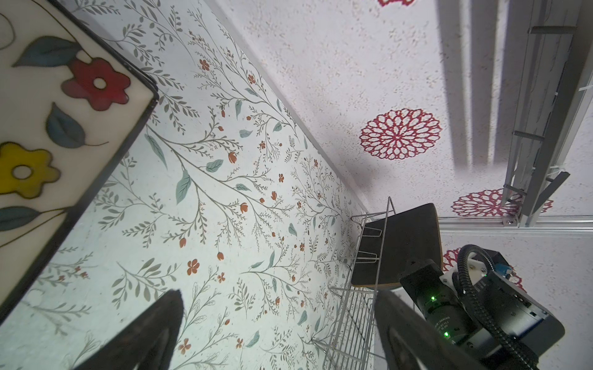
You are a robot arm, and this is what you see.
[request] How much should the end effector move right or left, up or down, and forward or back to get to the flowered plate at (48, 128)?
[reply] The fingertips need to go 16.2 cm left, 5.5 cm up and 8.9 cm forward.
